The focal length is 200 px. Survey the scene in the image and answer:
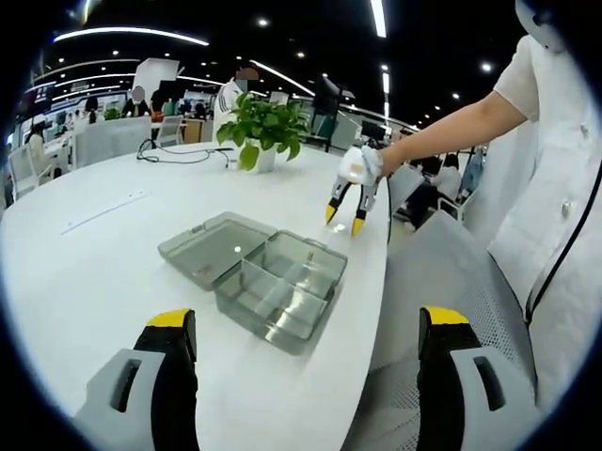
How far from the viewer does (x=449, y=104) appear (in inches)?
120.03

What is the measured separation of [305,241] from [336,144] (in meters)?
5.410

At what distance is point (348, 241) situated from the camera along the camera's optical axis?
423 mm

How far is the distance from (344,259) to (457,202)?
8.247ft

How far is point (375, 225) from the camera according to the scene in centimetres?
53.6

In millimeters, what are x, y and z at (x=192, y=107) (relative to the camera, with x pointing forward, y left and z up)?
(3851, 2925, 3011)

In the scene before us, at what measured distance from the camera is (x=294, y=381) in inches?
5.95

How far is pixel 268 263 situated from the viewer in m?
0.295

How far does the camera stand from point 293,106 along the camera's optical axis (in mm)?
636

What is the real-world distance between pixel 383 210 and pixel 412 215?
2.289 metres

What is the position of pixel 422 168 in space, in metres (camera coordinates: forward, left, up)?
(2.778, -1.946, 0.916)

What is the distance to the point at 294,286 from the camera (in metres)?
0.273

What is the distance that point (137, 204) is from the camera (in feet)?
1.102

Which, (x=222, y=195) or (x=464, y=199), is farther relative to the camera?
(x=464, y=199)

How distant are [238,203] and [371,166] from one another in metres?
0.312

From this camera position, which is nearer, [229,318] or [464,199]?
[229,318]

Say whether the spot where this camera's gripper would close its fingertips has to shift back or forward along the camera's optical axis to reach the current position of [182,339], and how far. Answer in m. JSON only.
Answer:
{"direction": "back", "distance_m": 0.053}

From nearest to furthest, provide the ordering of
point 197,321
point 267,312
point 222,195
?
point 197,321
point 267,312
point 222,195

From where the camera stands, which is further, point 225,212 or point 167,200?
point 167,200

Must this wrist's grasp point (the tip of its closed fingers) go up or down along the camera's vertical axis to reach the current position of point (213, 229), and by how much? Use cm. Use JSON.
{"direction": "up", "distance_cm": 4.9}

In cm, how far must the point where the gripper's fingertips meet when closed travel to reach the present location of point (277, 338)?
10.9

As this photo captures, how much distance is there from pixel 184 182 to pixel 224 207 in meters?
0.200

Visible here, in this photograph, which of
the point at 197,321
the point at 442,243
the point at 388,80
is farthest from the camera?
the point at 388,80

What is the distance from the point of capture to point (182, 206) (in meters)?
0.384

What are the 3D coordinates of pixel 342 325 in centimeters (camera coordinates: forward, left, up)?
(22.8, -4.8, -13.1)

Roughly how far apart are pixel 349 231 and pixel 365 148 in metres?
0.208

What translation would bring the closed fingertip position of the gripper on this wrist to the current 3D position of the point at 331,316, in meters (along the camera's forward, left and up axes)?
(0.124, -0.031, -0.063)
